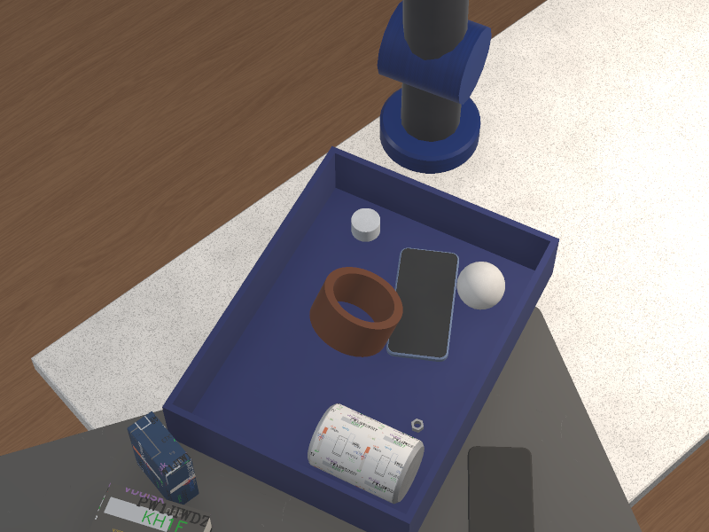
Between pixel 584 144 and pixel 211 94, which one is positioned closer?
pixel 584 144

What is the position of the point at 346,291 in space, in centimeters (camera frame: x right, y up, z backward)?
(-0.9, -3.0, -175.2)

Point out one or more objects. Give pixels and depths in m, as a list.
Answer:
- box (163, 459): 1.573 m

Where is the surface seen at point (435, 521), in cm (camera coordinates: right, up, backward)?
(8.9, -28.0, -163.2)

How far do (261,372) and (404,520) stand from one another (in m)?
0.28

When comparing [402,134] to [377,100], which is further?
[377,100]

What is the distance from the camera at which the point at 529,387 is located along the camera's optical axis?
5.647ft

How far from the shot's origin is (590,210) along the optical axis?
1.85 meters

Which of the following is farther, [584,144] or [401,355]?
[584,144]

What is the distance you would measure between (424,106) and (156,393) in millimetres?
473

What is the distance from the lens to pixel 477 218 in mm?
1775

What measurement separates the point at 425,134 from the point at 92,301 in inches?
48.02

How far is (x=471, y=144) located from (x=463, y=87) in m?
0.13

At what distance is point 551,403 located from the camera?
67.30 inches

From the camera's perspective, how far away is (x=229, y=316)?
1.69 metres

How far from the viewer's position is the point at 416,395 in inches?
67.41

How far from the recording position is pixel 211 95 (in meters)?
3.17

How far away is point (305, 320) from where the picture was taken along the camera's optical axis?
1767 millimetres
